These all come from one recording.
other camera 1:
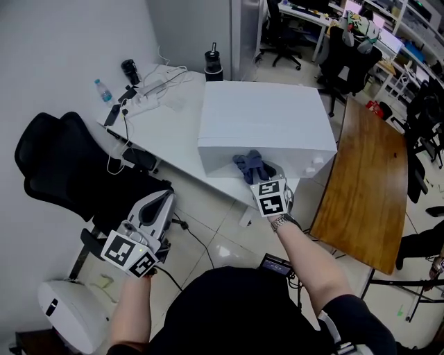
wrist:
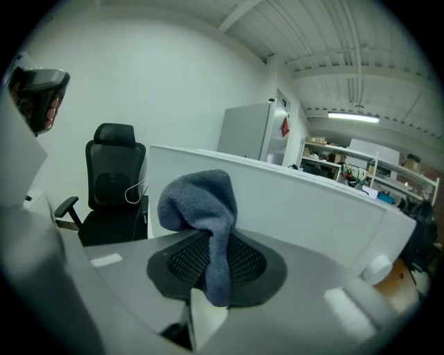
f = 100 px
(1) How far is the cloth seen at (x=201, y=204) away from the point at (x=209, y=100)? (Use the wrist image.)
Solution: 122.6 cm.
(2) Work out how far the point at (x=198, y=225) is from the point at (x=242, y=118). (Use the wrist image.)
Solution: 96.8 cm.
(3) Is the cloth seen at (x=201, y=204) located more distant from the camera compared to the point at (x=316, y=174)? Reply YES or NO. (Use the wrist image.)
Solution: NO.
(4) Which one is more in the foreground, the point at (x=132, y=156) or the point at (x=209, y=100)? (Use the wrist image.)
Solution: The point at (x=132, y=156).
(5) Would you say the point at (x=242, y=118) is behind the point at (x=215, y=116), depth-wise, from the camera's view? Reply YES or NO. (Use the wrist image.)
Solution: NO.
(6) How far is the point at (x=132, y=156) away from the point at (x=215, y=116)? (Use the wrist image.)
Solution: 92.4 cm.
